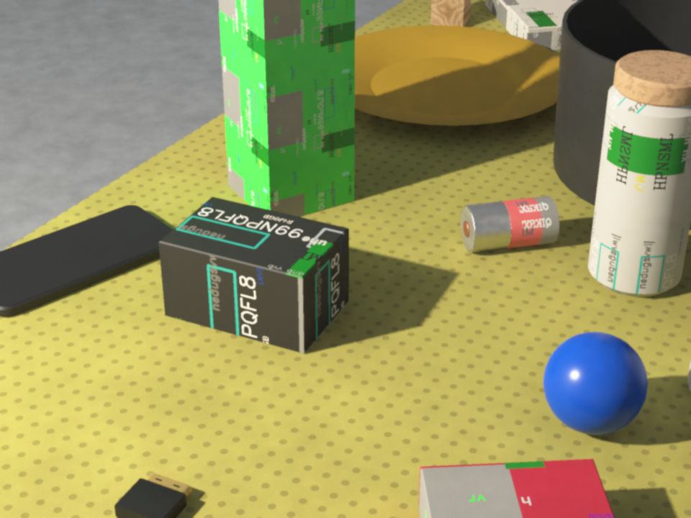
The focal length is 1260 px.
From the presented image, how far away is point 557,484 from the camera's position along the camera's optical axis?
2.057 ft

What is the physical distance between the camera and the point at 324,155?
0.904m

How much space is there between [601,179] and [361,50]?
40.8 centimetres

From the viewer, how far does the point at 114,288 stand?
32.89 inches

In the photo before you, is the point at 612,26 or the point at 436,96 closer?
the point at 612,26

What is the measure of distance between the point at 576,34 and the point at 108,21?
8.357 ft

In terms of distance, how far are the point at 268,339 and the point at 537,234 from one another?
21.0 centimetres

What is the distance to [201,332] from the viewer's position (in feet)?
2.598

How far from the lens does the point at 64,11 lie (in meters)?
3.425

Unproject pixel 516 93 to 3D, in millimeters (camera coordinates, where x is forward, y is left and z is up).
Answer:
(1097, -148, 144)

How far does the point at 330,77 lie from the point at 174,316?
0.667ft

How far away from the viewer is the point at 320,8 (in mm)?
846

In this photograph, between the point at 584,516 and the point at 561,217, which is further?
the point at 561,217

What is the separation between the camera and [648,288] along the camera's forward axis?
817 mm

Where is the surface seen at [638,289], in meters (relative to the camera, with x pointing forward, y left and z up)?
(0.817, -0.189, -0.020)

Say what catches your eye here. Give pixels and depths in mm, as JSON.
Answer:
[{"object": "jar", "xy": [644, 176], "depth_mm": 776}, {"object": "box", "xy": [255, 273], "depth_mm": 756}]

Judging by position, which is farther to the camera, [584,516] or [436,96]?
[436,96]

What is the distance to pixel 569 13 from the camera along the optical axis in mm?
955
